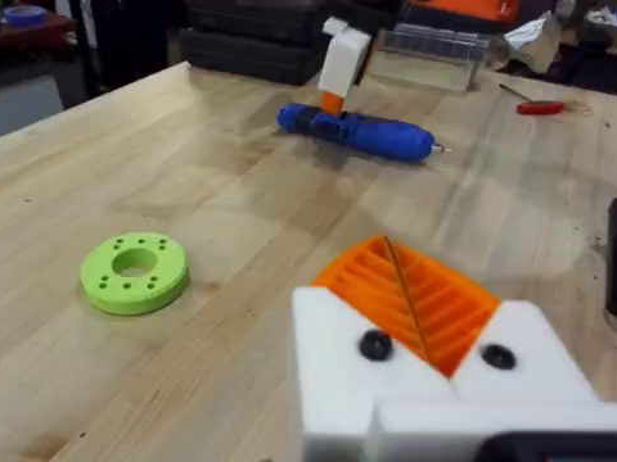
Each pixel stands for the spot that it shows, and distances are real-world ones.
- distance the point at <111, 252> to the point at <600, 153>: 63.5 cm
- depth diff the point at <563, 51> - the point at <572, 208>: 98.1 cm
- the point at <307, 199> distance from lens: 52.4 cm
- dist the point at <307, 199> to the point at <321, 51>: 41.6 cm
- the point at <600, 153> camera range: 66.3 cm
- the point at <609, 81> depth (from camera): 138.6 cm
